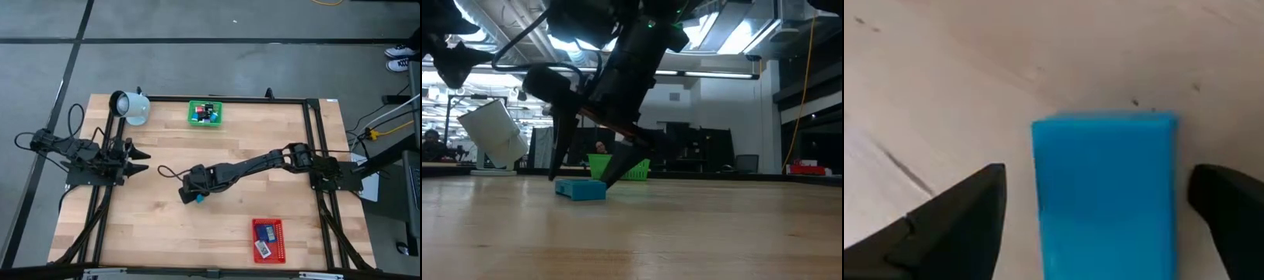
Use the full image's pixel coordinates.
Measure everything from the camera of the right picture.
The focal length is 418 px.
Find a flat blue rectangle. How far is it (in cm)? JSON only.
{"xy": [1105, 222], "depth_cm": 9.2}
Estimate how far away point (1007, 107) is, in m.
0.114
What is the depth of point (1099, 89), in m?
0.104
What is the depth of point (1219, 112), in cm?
9.6
